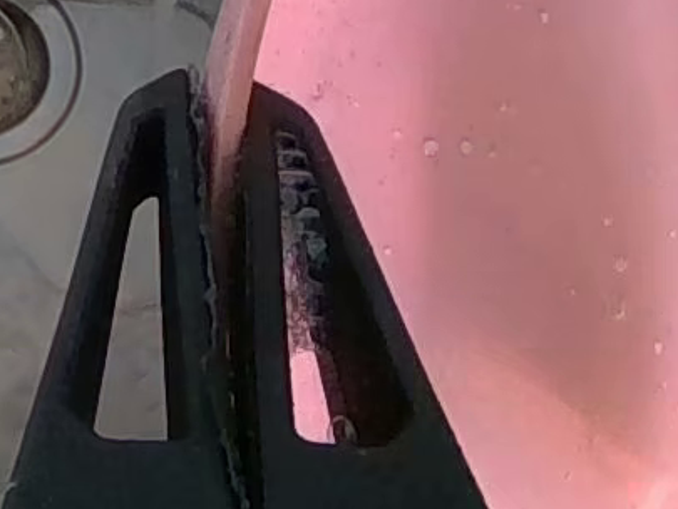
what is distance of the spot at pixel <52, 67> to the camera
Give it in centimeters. 55.2 cm
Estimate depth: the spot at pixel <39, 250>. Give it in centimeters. 52.4 cm
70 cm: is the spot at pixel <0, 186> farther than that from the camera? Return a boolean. false
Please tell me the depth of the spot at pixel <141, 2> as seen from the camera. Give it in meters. 0.579 m
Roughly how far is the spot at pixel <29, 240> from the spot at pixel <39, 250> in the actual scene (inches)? 0.3 in
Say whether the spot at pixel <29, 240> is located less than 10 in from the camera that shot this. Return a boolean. false
